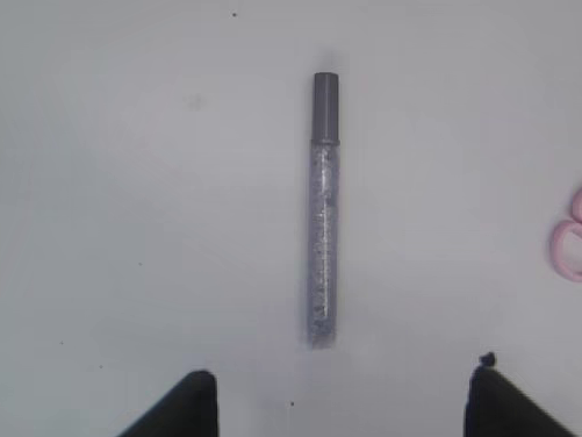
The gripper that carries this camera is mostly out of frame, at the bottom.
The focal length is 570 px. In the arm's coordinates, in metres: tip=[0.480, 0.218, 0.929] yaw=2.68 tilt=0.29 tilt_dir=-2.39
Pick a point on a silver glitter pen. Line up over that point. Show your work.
Silver glitter pen: pixel (324, 140)
Where the gripper would land: (304, 301)
Offset right in the picture ~ 0.008 m
Offset up in the picture ~ 0.076 m
Picture right, in the arm's axes = (cos(yaw), sin(yaw)) = (cos(2.68), sin(2.68)) = (-0.895, 0.445)
Picture up, in the arm's axes = (-sin(yaw), cos(yaw)) = (-0.445, -0.895)
Move = offset right * picture right + offset up * picture up = 0.008 * (-0.895, 0.445) + 0.076 * (-0.445, -0.895) = (-0.041, -0.064) m
Target = tip + move = (0.480, 0.218) + (-0.041, -0.064) = (0.439, 0.154) m
Distance to move = sqrt((-0.041)**2 + (-0.064)**2) = 0.076 m
Lined up already (within 0.02 m)? 0.076 >= 0.02, so no
